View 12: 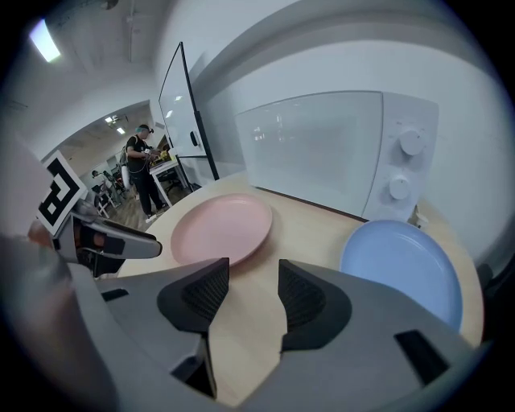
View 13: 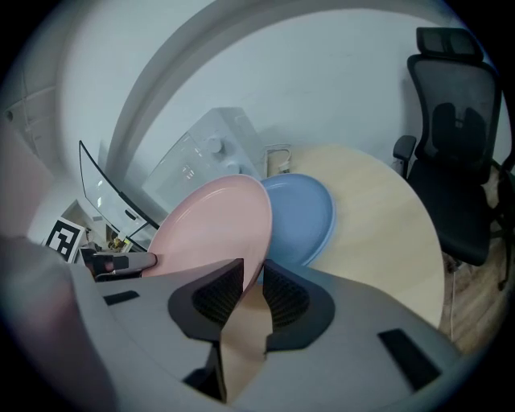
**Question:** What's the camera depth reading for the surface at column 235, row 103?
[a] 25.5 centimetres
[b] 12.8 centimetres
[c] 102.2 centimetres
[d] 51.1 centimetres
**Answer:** [d]

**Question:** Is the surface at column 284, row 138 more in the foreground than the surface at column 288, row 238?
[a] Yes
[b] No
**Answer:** [b]

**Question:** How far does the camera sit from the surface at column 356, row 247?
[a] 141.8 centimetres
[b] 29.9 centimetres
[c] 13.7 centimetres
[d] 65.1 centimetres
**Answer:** [c]

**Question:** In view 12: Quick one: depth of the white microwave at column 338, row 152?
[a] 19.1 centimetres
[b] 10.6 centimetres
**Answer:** [a]

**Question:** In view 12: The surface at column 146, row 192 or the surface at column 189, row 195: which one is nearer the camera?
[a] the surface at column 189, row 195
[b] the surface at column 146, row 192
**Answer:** [a]

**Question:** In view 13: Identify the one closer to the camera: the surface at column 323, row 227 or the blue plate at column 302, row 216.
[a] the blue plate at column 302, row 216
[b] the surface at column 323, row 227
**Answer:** [b]

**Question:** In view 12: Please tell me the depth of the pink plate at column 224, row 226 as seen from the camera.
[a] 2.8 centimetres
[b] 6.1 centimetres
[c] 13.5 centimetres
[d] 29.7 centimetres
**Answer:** [d]

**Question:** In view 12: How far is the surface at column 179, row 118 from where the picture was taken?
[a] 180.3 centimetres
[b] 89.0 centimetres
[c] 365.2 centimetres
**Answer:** [b]

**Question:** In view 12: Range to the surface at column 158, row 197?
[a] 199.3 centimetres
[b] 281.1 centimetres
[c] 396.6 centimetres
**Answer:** [a]

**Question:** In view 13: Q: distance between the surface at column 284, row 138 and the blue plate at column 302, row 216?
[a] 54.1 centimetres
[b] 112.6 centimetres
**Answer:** [a]

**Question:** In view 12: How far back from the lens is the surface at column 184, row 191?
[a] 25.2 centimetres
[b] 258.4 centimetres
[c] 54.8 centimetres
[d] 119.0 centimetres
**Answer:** [b]

